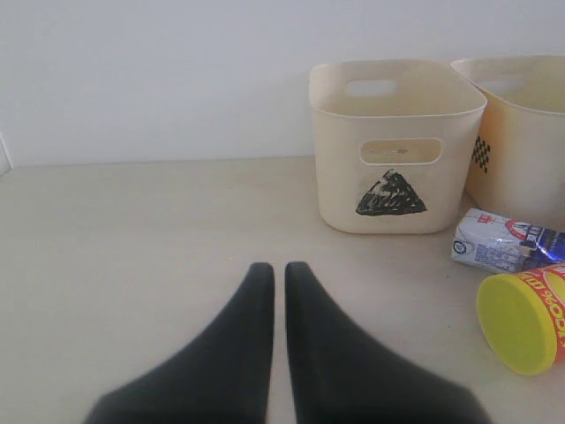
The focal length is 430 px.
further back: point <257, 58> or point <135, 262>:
point <257, 58>
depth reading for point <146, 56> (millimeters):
607
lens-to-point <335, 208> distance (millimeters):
471
